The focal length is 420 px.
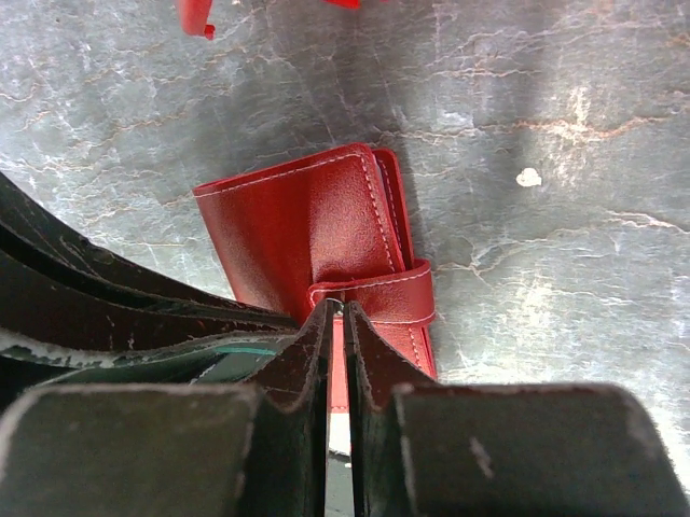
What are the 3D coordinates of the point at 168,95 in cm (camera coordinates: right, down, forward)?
(-6.8, -6.4, 16.3)

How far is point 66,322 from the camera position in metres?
0.083

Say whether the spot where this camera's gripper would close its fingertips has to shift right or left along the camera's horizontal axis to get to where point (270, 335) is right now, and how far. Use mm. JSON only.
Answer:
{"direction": "left", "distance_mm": 23}

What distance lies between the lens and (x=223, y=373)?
0.469 feet

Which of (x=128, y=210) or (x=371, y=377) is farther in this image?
(x=128, y=210)

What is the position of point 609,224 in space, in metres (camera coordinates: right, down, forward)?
(0.084, -0.011, 0.131)

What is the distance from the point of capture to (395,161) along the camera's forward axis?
5.60 inches

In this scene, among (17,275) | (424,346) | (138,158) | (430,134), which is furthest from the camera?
(138,158)

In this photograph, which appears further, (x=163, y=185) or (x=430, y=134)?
(x=163, y=185)

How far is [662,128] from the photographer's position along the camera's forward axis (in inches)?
4.61

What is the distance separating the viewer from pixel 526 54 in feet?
0.395

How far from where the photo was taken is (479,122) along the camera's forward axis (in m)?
0.132

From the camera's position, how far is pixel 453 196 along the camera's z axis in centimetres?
14.4

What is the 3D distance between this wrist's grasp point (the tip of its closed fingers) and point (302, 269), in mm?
21

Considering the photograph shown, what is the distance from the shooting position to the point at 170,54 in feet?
0.512

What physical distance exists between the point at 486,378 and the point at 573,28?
12.4 cm

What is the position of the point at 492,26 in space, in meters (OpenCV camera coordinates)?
(0.043, -0.067, 0.120)

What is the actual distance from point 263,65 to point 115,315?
9.7 cm

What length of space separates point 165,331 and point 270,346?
0.046 meters

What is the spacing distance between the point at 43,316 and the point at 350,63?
11.2 centimetres

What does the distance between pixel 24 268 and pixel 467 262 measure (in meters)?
0.128

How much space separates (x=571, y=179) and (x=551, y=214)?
0.041 feet

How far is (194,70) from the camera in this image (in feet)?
0.511

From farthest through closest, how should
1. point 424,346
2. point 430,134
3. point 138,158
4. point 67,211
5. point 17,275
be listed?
point 67,211 > point 138,158 > point 424,346 > point 430,134 > point 17,275

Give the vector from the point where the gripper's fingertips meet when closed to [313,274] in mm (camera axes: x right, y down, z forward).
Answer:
(-9, -12, 7)

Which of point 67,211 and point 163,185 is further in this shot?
point 67,211

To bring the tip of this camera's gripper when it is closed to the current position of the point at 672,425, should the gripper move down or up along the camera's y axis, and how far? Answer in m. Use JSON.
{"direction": "down", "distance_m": 0.042}
